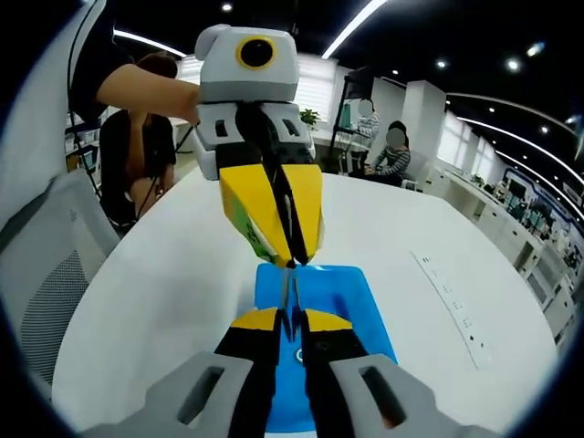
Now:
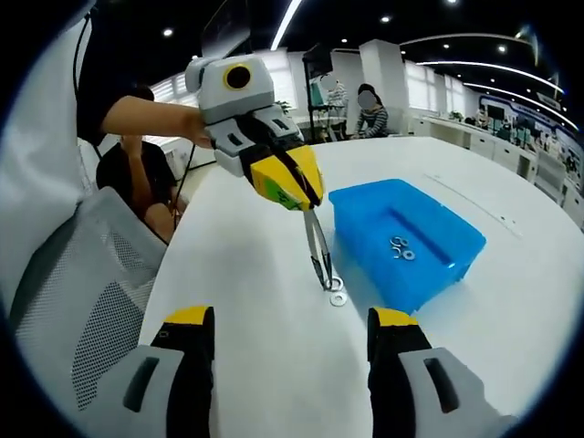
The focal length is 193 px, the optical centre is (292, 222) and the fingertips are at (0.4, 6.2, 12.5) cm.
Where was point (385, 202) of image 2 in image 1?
[337, 287]
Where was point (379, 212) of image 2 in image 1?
[325, 296]
